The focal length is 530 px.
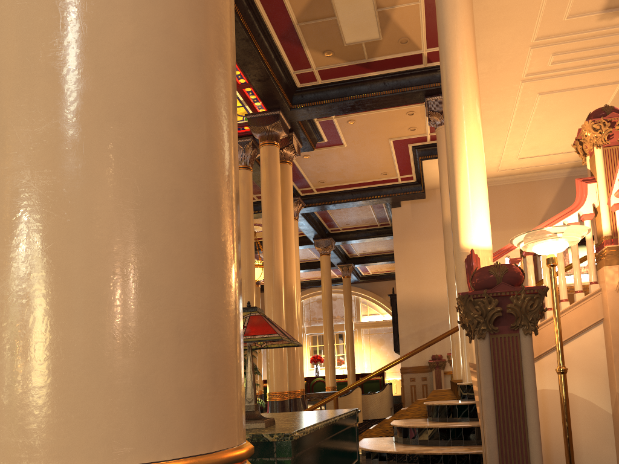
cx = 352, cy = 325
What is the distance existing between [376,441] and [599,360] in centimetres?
205

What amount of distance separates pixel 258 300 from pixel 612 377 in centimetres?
1904

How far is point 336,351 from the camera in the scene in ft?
86.2

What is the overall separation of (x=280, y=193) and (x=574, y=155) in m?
8.00

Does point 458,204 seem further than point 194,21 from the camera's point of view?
Yes

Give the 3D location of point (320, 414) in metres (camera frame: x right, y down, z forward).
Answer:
(-0.13, 0.40, 2.36)

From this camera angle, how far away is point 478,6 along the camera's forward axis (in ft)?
25.1

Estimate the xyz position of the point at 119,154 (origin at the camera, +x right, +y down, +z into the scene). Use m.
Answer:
(-0.25, -0.18, 0.57)

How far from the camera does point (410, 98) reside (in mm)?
9219

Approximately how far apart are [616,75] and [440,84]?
3.47 m

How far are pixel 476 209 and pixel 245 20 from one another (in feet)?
15.5

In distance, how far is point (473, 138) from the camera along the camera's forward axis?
4791 millimetres

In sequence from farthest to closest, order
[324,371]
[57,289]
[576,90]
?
[324,371], [576,90], [57,289]

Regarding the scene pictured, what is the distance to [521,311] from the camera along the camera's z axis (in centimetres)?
280

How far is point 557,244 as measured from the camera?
151 inches

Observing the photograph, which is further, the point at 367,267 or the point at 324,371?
the point at 324,371

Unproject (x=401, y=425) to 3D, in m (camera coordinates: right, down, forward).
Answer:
(0.42, 0.80, 4.23)

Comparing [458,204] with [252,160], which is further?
[252,160]

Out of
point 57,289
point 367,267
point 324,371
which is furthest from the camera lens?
point 324,371

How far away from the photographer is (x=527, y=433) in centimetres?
278

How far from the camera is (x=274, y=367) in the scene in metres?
9.00

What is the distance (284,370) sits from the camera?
9.07 metres

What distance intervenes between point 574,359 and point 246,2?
624cm
